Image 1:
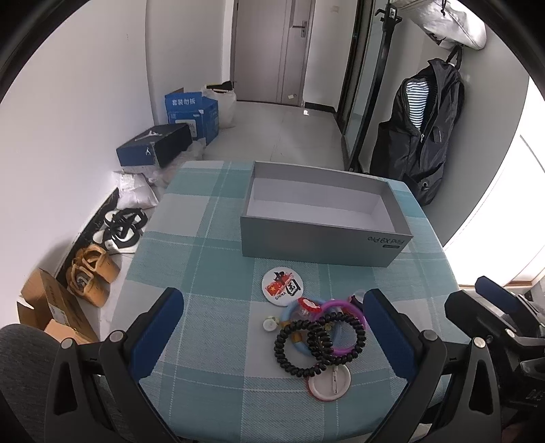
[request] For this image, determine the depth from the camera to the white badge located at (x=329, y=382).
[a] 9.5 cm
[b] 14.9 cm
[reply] [b] 14.9 cm
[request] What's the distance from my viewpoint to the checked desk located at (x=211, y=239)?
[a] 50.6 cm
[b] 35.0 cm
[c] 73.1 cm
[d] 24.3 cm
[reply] [d] 24.3 cm
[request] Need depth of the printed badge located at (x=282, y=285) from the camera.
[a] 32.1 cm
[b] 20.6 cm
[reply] [b] 20.6 cm
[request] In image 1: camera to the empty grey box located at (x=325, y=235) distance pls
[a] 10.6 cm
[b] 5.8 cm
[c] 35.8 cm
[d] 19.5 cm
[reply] [d] 19.5 cm
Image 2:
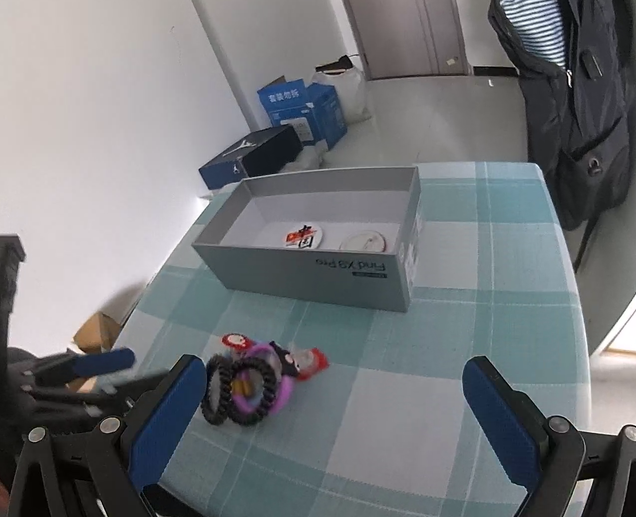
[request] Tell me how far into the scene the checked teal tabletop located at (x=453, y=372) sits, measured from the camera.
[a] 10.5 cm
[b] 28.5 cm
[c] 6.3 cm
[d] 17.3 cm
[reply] [d] 17.3 cm
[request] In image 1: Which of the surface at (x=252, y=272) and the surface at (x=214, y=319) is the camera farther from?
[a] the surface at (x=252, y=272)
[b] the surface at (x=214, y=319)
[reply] [a] the surface at (x=252, y=272)
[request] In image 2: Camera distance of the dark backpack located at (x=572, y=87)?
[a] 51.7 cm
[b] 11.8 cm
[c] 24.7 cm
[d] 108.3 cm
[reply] [c] 24.7 cm
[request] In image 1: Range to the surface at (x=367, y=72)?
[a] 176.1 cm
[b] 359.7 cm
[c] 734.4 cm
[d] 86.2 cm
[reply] [d] 86.2 cm
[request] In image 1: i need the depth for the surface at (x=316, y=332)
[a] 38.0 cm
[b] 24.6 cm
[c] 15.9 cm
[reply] [c] 15.9 cm
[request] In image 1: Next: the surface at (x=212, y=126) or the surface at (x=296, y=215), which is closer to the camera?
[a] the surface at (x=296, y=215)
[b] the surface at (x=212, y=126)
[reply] [a] the surface at (x=296, y=215)
